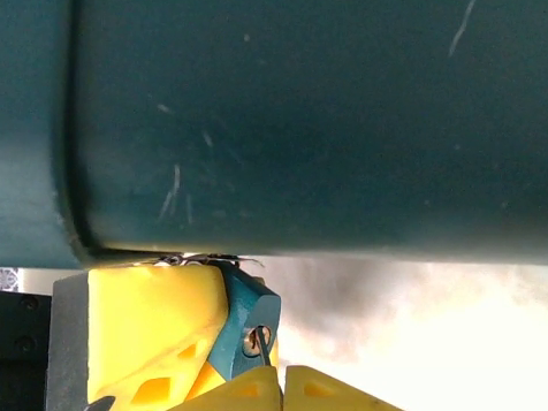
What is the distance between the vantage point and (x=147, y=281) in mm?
114

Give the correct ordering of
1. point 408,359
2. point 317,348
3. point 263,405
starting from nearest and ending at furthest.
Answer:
point 263,405 < point 408,359 < point 317,348

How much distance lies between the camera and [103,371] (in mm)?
105

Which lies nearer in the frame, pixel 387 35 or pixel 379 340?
pixel 387 35

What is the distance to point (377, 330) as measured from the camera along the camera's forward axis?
0.182m

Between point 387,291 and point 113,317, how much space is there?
0.351 ft

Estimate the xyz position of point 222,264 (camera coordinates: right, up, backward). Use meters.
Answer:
(-0.013, -0.015, -0.116)

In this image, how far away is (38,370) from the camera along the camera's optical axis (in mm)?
148

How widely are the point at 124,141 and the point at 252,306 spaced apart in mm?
65

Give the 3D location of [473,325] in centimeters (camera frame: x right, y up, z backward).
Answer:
(6.2, -3.7, -13.8)

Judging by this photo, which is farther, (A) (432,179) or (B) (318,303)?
(B) (318,303)

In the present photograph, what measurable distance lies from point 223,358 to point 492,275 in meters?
0.082

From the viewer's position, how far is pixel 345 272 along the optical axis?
0.204 m

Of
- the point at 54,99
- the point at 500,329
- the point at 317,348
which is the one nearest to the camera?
the point at 54,99

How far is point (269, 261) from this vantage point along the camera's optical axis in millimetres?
283

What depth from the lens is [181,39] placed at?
4.9cm

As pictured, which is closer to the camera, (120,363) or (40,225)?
(40,225)

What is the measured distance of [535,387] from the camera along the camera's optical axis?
118 millimetres

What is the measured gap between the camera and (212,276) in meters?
0.113

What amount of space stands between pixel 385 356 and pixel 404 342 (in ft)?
0.048

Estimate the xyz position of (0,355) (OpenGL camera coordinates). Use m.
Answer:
(-0.086, -0.047, -0.142)
